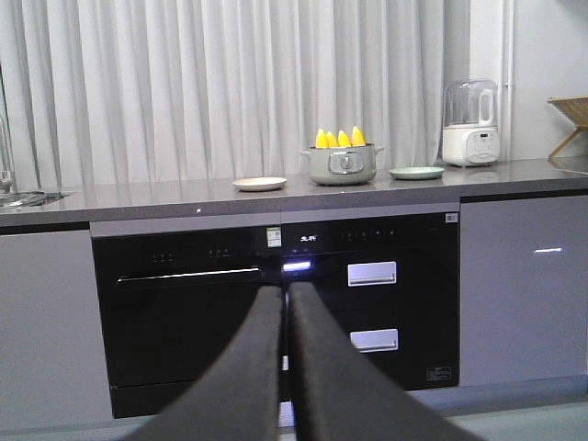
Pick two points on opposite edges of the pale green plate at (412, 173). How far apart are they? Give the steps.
Physical size ≈ 17.9 cm
Edge pixels: (390, 173), (442, 173)
Apparent size = 442 - 390 = 52 px
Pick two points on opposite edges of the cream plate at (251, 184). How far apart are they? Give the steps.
Physical size ≈ 18.3 cm
Edge pixels: (232, 184), (285, 184)
Apparent size = 285 - 232 = 53 px
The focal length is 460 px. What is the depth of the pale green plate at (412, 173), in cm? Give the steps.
Distance = focal length * physical size / apparent size = 460 * 17.9 / 52 = 158.3 cm
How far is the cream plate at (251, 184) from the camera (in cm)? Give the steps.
Distance = focal length * physical size / apparent size = 460 * 18.3 / 53 = 158.8 cm
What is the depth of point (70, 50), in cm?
192.7
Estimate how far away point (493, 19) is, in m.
1.996
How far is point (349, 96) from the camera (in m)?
2.021
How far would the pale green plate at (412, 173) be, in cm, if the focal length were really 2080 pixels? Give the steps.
Distance = focal length * physical size / apparent size = 2080 * 17.9 / 52 = 716.0 cm
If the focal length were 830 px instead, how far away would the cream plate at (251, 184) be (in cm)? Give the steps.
Distance = focal length * physical size / apparent size = 830 * 18.3 / 53 = 286.6 cm
